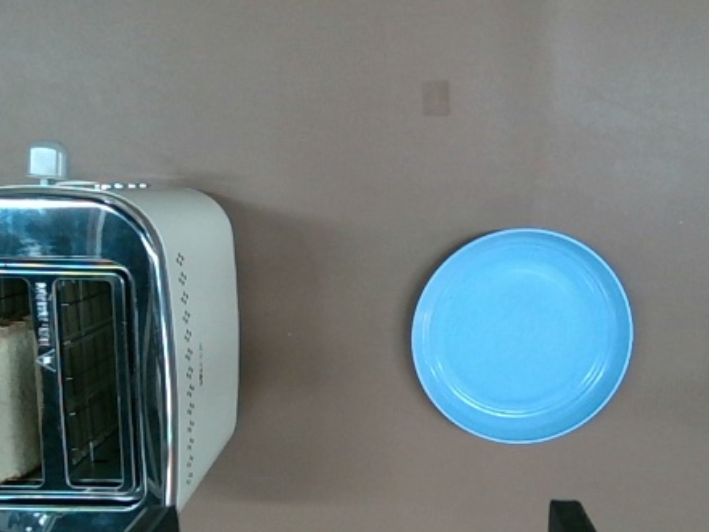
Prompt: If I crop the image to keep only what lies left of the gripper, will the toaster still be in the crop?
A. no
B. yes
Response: B

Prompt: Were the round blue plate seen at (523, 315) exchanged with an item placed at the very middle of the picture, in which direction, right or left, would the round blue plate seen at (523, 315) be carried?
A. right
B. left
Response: B

